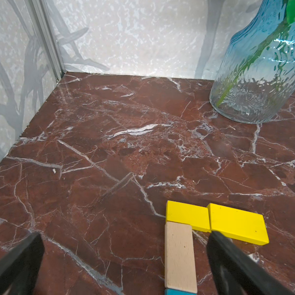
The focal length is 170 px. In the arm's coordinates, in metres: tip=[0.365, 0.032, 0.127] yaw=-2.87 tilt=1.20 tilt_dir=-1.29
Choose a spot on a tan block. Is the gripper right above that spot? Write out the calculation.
Tan block: pixel (179, 255)
Going straight down, the gripper lands at: (127, 270)
Error right in the image ≈ 0.056 m
Error up in the image ≈ 0.011 m
Image right, in the arm's axes = (cos(yaw), sin(yaw)) = (cos(-2.87), sin(-2.87)) = (-0.963, -0.268)
Image up, in the arm's axes = (-sin(yaw), cos(yaw)) = (0.268, -0.963)
Move = error right · image right + error up · image up = 0.056 · (-0.963, -0.268) + 0.011 · (0.268, -0.963) = (-0.051, -0.026) m
Target = tip + move = (0.365, 0.032) + (-0.051, -0.026) = (0.314, 0.006) m
Distance to move = √((-0.051)² + (-0.026)²) = 0.057 m
Lined up (within 0.02 m)? 0.057 ≥ 0.02, so no
